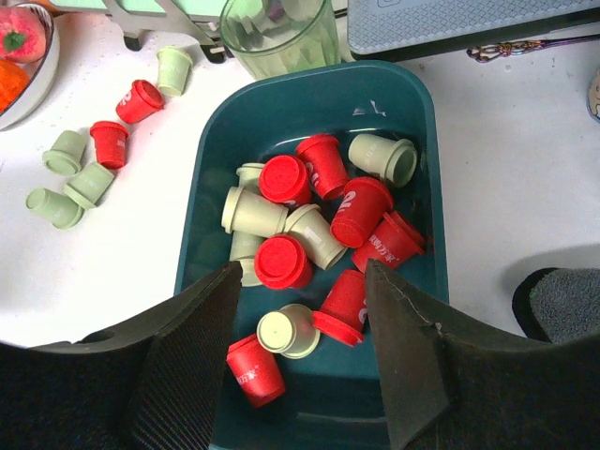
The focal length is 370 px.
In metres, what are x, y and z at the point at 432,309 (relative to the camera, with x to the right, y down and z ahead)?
(0.032, 0.021, 0.092)

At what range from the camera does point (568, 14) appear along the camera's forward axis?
23.6 cm

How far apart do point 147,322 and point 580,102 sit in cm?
30.6

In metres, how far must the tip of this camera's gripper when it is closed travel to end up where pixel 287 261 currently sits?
0.093

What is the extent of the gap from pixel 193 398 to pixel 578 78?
317 mm

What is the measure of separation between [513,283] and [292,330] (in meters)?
0.143

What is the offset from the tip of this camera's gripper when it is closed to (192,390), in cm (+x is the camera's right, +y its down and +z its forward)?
(-2.2, 2.3, -5.7)

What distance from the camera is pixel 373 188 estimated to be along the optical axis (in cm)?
24.9

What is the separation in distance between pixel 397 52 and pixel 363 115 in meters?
0.052

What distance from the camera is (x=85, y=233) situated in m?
0.372

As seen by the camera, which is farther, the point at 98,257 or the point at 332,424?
the point at 98,257

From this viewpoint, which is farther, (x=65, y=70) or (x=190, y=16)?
(x=65, y=70)

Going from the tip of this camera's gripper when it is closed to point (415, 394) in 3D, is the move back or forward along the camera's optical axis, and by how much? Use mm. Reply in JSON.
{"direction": "back", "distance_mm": 68}

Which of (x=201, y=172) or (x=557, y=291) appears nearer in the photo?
(x=557, y=291)

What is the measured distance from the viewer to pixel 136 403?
2.47 inches

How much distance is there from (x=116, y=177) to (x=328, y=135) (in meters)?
0.240

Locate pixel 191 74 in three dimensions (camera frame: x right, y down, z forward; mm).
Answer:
(-120, -165, 396)

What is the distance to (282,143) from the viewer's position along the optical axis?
31.8 centimetres

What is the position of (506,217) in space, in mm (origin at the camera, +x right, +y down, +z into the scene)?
(137, -6, 246)

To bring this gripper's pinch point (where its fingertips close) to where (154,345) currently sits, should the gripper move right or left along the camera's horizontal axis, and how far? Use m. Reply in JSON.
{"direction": "left", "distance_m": 0.023}

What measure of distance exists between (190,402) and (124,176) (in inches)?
13.51

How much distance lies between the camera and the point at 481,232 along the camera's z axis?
0.816 ft

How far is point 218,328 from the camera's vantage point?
11.9cm

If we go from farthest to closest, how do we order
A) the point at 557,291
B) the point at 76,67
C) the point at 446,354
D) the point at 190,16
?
1. the point at 76,67
2. the point at 190,16
3. the point at 557,291
4. the point at 446,354

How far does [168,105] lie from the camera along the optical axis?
0.392m

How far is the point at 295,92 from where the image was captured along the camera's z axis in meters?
0.274

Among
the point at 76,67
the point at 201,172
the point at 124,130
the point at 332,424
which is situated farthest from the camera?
the point at 76,67
